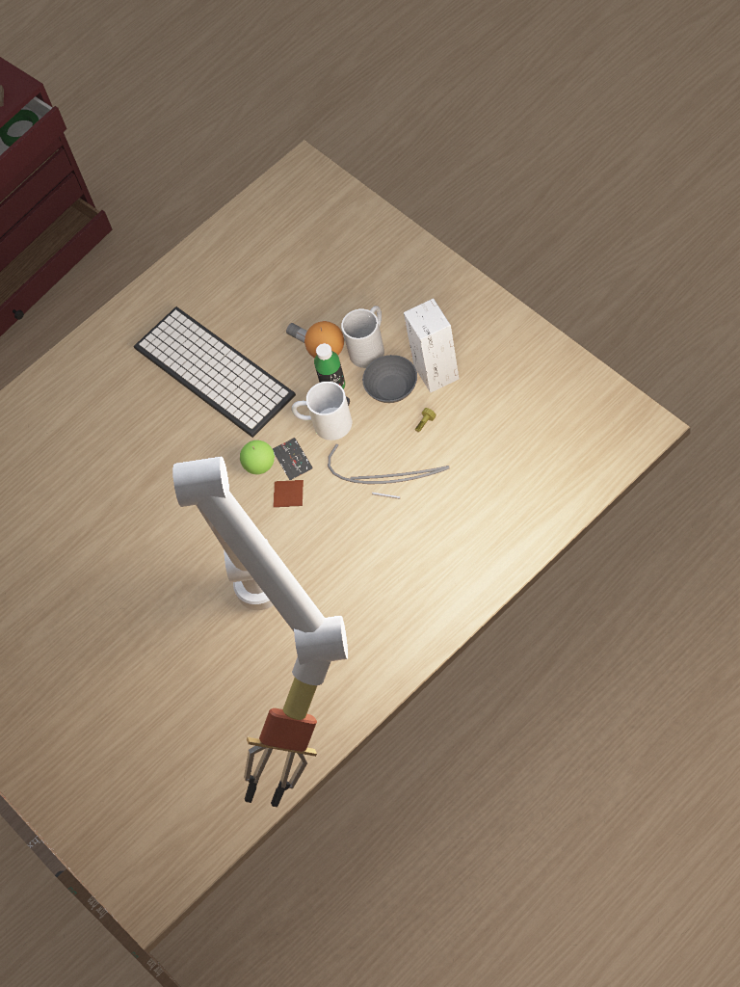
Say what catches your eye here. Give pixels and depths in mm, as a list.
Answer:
- battery (296, 332): 3647 mm

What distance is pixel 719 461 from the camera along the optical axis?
4.313 m

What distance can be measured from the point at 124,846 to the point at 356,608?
0.621m

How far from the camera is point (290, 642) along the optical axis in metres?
3.327

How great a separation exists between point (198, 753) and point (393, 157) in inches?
88.15

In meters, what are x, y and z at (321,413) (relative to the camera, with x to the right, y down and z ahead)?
(-0.097, -0.158, 3.453)

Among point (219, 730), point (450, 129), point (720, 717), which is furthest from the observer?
point (450, 129)

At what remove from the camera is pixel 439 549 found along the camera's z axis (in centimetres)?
338.1

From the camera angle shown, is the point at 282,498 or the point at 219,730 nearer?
the point at 219,730

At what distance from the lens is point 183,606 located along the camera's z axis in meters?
3.394

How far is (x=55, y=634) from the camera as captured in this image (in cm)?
340.1

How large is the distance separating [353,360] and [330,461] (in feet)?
0.778

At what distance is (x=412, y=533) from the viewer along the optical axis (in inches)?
134.12

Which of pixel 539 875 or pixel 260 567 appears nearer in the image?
pixel 260 567

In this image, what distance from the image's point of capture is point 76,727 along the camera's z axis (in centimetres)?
329.9

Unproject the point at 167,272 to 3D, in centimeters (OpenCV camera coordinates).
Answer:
(-44.3, -48.3, 379.9)

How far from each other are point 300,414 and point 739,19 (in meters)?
2.245

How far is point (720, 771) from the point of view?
3929mm
